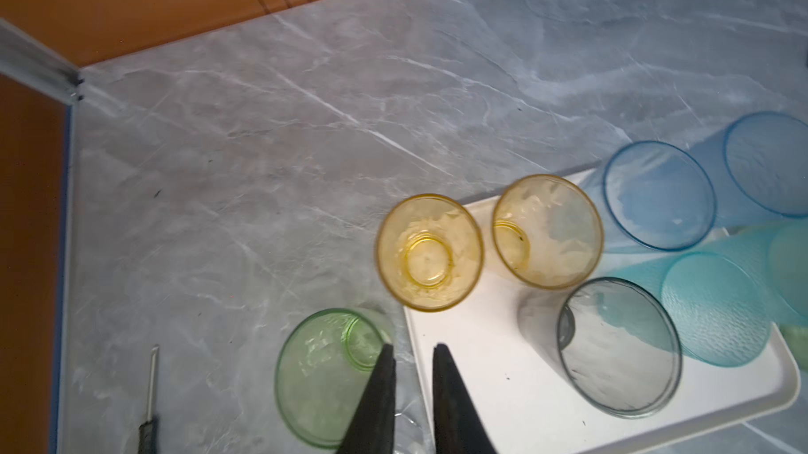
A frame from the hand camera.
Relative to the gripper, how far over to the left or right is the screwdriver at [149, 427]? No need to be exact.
28 centimeters to the left
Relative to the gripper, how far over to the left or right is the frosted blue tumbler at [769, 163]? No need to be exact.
28 centimeters to the right
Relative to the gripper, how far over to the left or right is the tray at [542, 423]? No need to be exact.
14 centimeters to the right
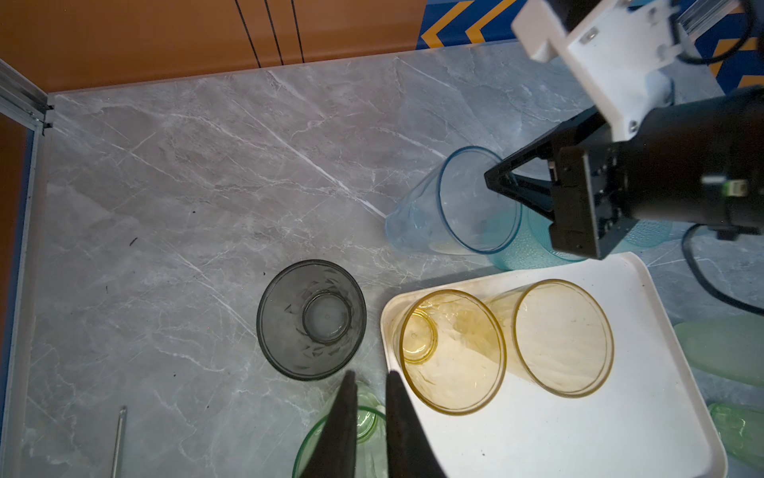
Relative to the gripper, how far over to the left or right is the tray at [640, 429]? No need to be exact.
33 centimeters to the right
